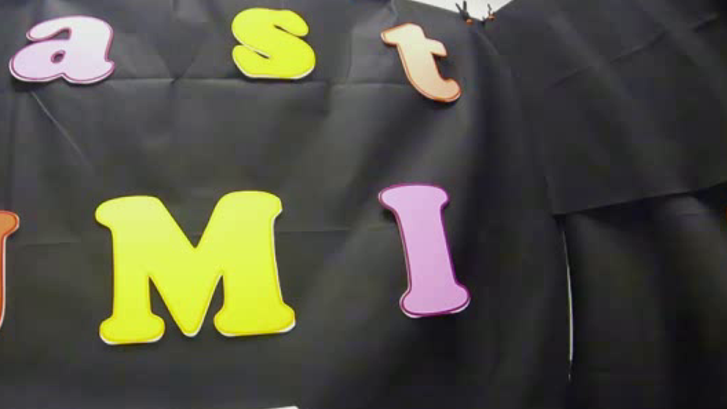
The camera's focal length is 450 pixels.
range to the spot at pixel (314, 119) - 92.3 centimeters.
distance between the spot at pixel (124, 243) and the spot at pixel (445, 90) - 83.2 centimeters.
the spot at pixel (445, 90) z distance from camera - 105.9 centimeters.
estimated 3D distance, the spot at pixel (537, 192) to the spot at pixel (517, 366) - 44.5 centimeters.
